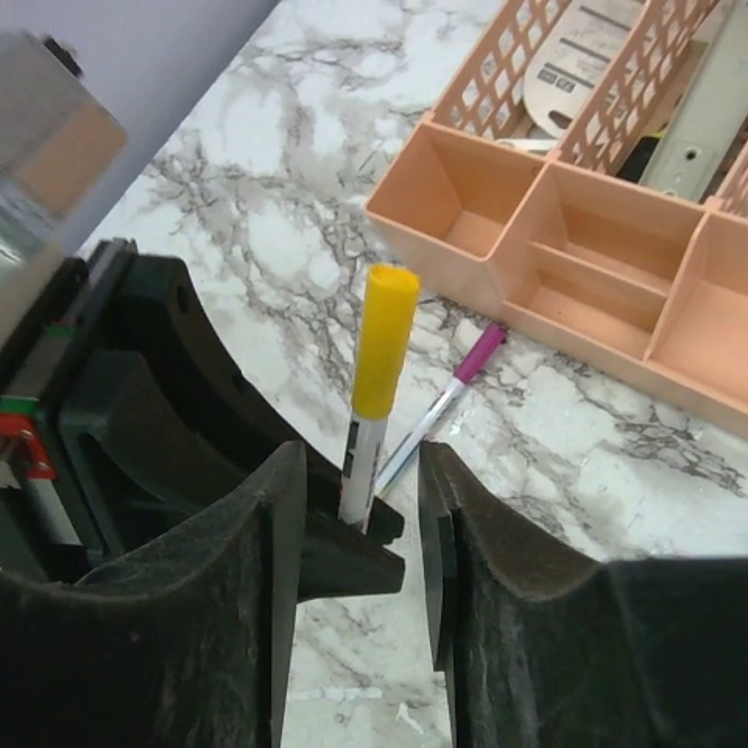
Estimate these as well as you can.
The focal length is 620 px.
The yellow cap at (x=393, y=287) stays put while the purple cap at (x=493, y=335) is moved to it. Is that move closer to the camera or farther from the camera?
Answer: closer
Which way sideways should the purple cap at (x=493, y=335) move so that it sits halfway across the photo horizontally?
Answer: left
